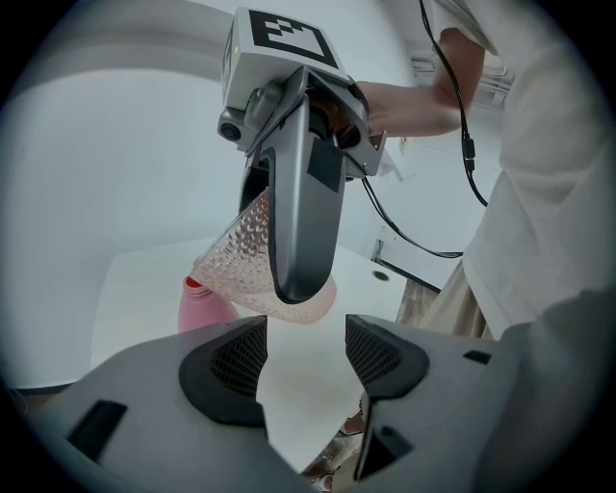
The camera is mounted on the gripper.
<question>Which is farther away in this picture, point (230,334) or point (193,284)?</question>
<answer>point (193,284)</answer>
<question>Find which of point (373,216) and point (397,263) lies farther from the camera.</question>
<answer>point (397,263)</answer>
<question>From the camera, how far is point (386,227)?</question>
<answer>2.25 m</answer>
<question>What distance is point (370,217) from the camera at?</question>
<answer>1.87 m</answer>
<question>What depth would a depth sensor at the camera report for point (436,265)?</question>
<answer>1.97 m</answer>
